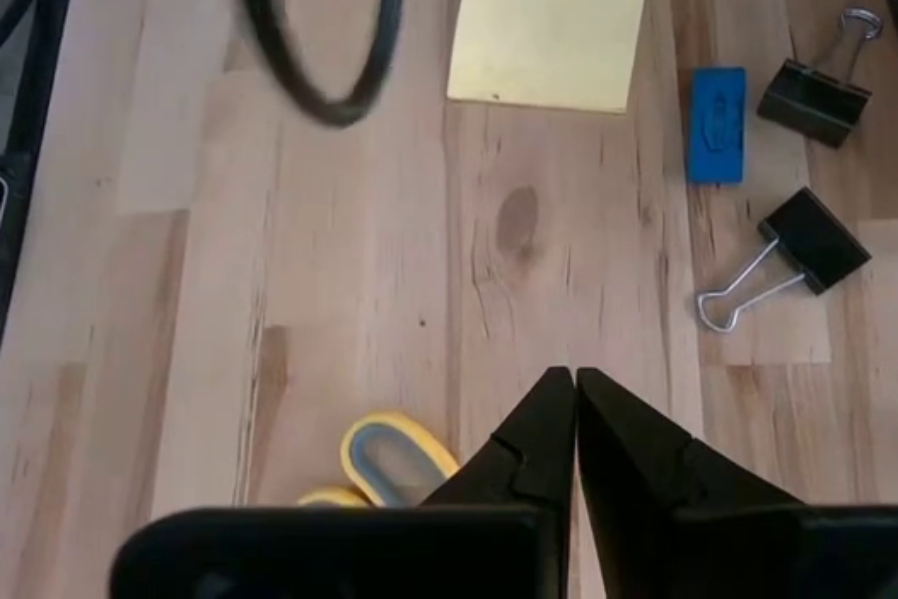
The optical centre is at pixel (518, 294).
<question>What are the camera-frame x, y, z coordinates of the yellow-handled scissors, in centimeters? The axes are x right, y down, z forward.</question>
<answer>(-4.9, 4.8, 20.1)</answer>
